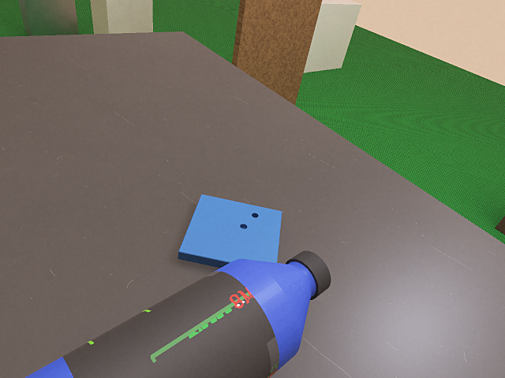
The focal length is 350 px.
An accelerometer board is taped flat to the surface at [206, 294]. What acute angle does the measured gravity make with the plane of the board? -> 71°.
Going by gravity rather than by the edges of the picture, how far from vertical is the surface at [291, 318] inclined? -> 46°.
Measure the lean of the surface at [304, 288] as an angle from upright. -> 43°.
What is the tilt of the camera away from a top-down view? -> 52°.
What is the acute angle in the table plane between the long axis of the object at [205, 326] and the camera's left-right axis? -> 41°.
